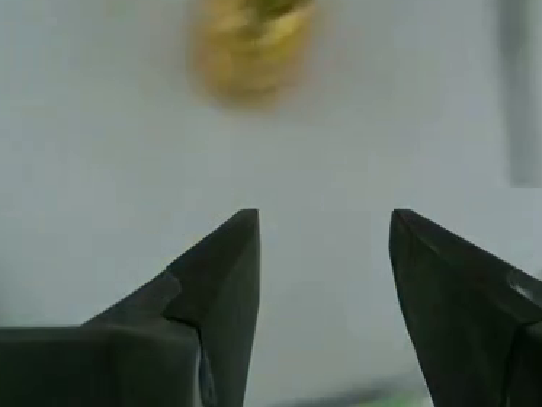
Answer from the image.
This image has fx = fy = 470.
Measured left/right from the fingertips, the yellow vase sits 1.0 inches left.
